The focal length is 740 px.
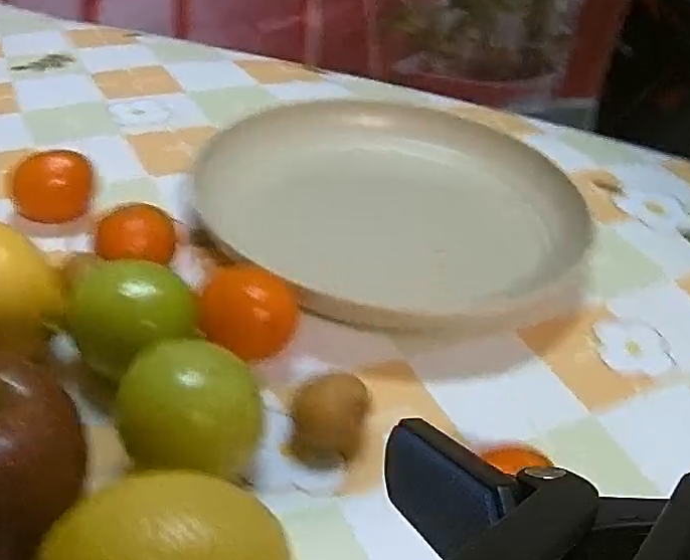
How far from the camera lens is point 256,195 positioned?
1.220 ft

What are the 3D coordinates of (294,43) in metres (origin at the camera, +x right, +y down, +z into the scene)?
(-0.065, -0.340, 1.051)

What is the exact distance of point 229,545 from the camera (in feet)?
0.532

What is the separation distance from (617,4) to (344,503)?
1253 millimetres

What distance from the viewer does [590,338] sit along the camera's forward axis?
0.322m

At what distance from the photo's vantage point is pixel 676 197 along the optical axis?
448 millimetres

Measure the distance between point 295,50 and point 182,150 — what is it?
69.1 cm

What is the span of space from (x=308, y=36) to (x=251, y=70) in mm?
562

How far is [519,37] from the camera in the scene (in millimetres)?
1206

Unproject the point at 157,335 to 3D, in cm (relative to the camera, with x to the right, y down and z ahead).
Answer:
(-6.2, 1.9, 24.5)

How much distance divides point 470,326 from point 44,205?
7.92 inches

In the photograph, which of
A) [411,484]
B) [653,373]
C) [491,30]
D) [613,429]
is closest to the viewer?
[411,484]

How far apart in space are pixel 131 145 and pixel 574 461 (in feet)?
0.978

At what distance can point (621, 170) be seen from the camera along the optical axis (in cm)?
46.9

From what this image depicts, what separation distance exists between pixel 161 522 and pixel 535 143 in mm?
392

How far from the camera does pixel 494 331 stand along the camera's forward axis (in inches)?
12.58

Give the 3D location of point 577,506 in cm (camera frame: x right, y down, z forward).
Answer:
(3.1, 2.8, 9.0)

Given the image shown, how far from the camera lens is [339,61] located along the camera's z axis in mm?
1102

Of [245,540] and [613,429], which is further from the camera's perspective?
[613,429]

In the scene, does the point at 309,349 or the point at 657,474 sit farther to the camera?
the point at 309,349

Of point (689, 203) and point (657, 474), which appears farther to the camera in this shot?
point (689, 203)

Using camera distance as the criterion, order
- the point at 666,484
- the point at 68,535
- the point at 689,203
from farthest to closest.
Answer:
the point at 689,203, the point at 666,484, the point at 68,535

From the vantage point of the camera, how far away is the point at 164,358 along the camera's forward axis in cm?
21.8
